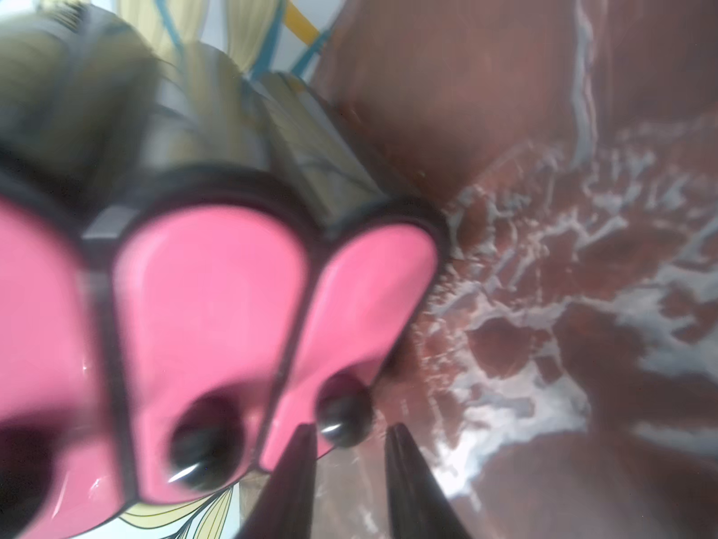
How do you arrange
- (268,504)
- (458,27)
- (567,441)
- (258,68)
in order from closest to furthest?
(268,504) < (567,441) < (458,27) < (258,68)

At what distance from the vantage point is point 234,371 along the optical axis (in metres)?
0.111

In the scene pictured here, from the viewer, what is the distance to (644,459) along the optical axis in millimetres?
81

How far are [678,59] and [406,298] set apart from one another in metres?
0.100

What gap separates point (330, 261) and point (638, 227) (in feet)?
0.281

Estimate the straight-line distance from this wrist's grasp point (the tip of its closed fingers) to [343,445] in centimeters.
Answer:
5.5

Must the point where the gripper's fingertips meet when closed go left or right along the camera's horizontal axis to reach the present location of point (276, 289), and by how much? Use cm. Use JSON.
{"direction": "left", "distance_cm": 2.4}

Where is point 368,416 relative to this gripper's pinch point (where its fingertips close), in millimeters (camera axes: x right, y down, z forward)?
(7, 15, 47)

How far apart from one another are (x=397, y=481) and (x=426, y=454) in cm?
8.1

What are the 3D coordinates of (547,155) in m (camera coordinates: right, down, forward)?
(0.062, -0.035, 0.102)

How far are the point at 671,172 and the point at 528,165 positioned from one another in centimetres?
3.7

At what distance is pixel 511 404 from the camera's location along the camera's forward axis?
11.0cm

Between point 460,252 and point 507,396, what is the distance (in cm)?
5.4

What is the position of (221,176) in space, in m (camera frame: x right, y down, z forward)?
(-0.036, -0.023, 0.078)

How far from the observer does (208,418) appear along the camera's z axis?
0.113 metres

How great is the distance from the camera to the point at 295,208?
0.088m

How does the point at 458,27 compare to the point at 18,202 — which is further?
the point at 458,27

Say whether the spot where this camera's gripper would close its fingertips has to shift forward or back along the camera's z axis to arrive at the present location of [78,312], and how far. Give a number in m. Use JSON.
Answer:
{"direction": "back", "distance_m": 0.017}

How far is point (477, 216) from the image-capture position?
0.125 metres

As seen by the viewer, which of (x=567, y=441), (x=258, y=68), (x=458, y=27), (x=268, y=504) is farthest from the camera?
(x=258, y=68)

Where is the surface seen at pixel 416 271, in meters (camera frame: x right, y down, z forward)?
(0.023, 0.001, 0.124)

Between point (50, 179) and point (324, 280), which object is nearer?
point (50, 179)

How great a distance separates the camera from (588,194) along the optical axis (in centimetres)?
9.2

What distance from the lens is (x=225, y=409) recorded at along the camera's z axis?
11.7 cm

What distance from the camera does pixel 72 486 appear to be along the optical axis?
11.0cm

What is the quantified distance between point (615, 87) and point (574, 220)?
0.115 ft
